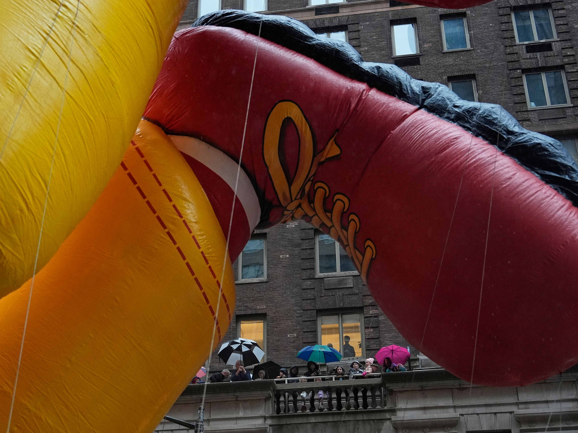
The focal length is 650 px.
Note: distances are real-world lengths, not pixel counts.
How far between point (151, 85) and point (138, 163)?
71 centimetres

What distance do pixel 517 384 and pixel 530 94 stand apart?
18778mm

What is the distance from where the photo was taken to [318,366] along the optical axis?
1665cm

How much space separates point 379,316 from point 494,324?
51.1ft

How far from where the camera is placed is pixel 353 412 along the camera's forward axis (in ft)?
47.6

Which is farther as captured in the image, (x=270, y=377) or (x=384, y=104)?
(x=270, y=377)

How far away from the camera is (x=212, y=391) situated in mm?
14366

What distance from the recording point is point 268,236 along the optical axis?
2045 centimetres

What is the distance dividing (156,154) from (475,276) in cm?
189

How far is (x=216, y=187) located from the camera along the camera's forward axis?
3.83 metres

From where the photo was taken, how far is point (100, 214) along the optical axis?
136 inches

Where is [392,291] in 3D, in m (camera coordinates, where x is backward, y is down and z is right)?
(-3.80, 0.44, 0.60)

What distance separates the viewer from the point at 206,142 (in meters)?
3.89

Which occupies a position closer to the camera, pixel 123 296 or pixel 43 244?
pixel 43 244

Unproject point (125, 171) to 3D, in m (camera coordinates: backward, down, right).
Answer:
(-3.58, -0.25, -0.89)

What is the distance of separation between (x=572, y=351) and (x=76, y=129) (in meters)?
2.72

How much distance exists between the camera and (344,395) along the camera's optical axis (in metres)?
14.6

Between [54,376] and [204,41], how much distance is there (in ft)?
6.86

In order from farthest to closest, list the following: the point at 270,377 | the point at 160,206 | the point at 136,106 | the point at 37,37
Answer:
the point at 270,377 > the point at 160,206 > the point at 136,106 > the point at 37,37

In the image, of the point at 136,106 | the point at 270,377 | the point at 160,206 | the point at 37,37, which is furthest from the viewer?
the point at 270,377

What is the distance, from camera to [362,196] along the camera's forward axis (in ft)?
12.6

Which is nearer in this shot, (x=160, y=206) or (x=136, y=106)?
(x=136, y=106)

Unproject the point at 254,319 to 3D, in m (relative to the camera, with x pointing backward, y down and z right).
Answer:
(-19.61, 3.10, -1.04)
